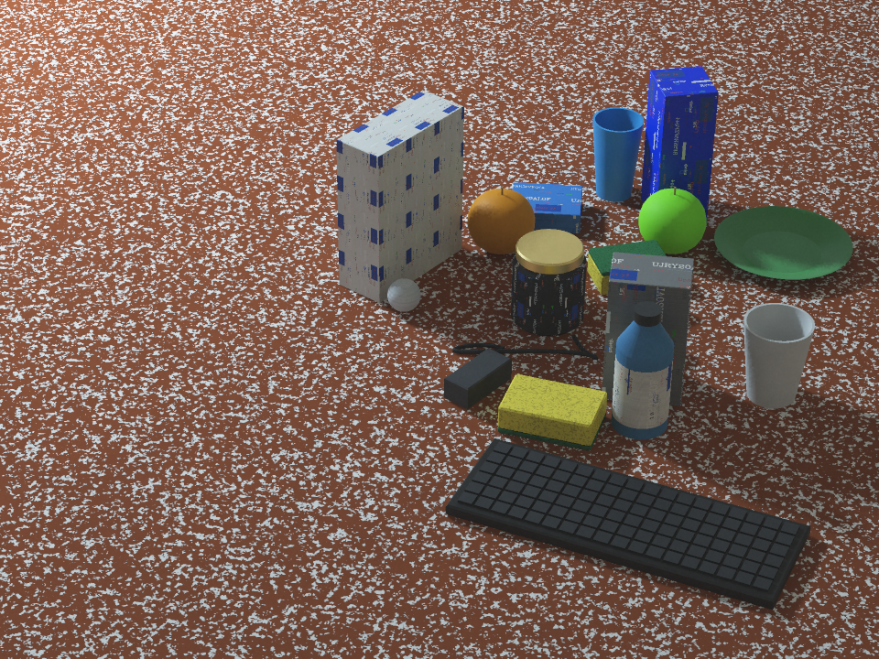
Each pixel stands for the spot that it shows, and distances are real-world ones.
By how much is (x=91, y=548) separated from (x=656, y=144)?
0.913m

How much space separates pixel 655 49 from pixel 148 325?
972 mm

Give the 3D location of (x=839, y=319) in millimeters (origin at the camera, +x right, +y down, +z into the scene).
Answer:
(477, -11, 2622)

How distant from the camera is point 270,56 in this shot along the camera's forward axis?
3167 mm

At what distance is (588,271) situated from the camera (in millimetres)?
2698

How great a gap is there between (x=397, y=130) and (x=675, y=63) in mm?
713

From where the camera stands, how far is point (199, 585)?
221.9 centimetres

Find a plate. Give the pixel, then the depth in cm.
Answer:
(783, 243), 275.5 cm

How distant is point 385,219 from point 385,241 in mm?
30

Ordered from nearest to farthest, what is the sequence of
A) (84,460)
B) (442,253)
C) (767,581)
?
(767,581) < (84,460) < (442,253)

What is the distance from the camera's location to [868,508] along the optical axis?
233.0 cm

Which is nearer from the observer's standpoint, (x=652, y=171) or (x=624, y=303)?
(x=624, y=303)

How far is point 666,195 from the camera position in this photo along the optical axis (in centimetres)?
270.8

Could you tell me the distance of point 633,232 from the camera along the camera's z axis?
278.2 centimetres

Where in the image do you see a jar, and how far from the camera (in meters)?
(548,282), 2.538 meters

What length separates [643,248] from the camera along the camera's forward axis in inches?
105.76

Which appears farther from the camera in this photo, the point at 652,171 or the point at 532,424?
the point at 652,171

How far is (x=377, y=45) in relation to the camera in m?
3.198

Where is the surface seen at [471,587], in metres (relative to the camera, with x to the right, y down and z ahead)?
(0.032, 0.260, 2.220)
